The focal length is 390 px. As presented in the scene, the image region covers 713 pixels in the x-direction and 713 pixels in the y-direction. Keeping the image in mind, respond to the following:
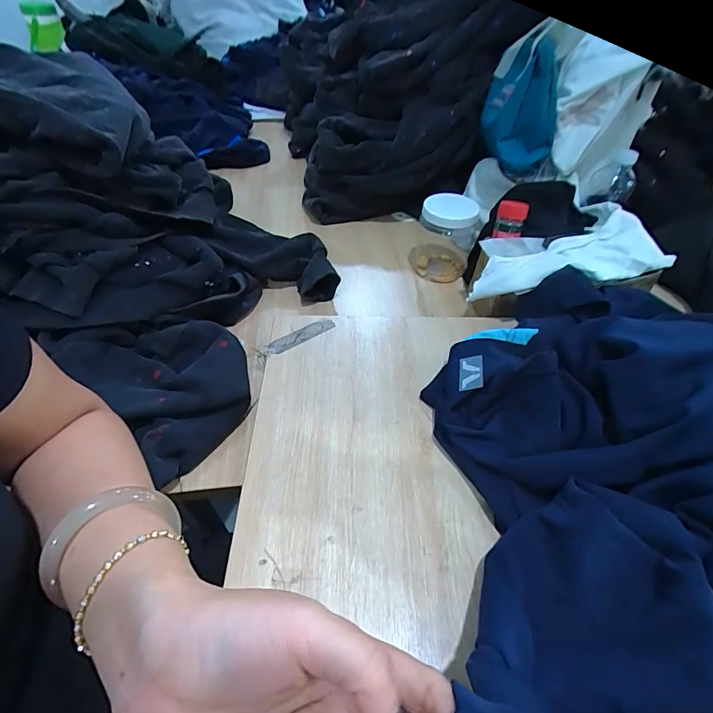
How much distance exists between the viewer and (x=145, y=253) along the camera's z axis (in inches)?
21.15

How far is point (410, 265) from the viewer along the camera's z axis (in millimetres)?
723

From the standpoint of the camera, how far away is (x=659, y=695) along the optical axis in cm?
26.2

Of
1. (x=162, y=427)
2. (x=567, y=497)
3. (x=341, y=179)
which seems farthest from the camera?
(x=341, y=179)

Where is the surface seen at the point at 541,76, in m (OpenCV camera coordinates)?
(0.273, -0.413, 0.579)

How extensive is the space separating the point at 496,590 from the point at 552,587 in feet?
0.15

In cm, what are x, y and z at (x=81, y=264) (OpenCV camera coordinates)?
(-32.7, -11.0, 46.7)

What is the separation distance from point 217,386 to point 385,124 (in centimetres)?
59.6

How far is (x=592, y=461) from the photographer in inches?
13.87

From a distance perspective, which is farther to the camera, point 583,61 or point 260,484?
point 583,61

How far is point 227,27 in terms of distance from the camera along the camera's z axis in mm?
1295

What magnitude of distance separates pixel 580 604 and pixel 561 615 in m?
0.02

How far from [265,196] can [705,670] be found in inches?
37.58

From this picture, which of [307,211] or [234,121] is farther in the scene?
[234,121]

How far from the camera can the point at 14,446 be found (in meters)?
0.25

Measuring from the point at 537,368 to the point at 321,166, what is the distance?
2.014 ft

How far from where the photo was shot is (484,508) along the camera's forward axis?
1.265ft

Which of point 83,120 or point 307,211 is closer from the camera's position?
point 83,120

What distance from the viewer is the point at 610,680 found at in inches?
10.80

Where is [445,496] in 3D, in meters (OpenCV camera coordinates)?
(0.089, 0.140, 0.390)

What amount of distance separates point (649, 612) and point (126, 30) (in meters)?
1.76

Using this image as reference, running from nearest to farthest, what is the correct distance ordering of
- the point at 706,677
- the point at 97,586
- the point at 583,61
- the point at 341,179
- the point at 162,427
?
1. the point at 97,586
2. the point at 706,677
3. the point at 162,427
4. the point at 583,61
5. the point at 341,179

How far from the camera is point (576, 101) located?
60.2 cm
